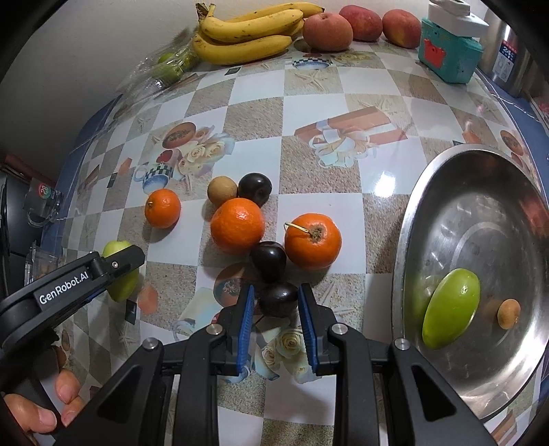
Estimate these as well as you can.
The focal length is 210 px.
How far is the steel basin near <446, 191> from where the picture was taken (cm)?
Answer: Approximately 12.1 centimetres.
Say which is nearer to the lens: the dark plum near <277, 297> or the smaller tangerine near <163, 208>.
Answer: The dark plum.
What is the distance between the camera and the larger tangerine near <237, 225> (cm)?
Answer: Approximately 13.2 centimetres.
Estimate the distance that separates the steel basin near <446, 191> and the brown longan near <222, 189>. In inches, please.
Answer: Approximately 7.0 inches.
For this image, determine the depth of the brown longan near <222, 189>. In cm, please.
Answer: Approximately 15.6 centimetres.
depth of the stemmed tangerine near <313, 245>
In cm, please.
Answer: Approximately 12.0 centimetres.
